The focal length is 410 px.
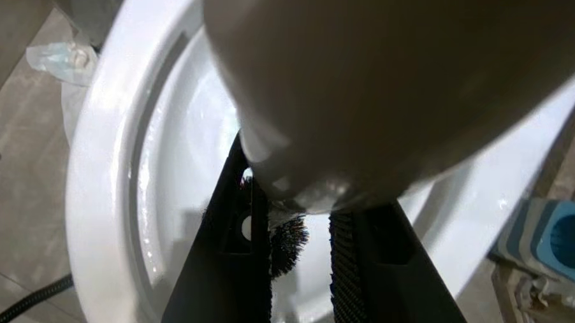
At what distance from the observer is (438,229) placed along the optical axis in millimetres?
360

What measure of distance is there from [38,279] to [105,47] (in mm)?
541

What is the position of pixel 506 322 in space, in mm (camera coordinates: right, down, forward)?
(401, 295, 786)

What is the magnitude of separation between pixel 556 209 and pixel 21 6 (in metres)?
0.895

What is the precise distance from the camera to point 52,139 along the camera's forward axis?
70.9 cm

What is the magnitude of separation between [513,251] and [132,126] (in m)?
0.620

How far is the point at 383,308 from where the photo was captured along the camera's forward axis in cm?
7.6

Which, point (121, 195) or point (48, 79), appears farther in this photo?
point (48, 79)

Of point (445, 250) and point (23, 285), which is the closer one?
point (445, 250)

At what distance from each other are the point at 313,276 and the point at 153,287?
0.152 metres

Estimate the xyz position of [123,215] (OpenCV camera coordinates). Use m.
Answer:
(-0.132, 0.044, 0.324)

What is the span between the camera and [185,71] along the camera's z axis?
40.5 cm

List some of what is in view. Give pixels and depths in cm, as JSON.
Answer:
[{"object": "grey-and-blue brush holder", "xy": [567, 241], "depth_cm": 64.1}]

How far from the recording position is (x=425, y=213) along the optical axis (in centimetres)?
39.0

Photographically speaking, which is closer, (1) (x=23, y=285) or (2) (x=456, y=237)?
(2) (x=456, y=237)

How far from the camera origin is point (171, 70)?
384mm

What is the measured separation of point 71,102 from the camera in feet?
2.347

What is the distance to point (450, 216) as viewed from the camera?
35.8 cm
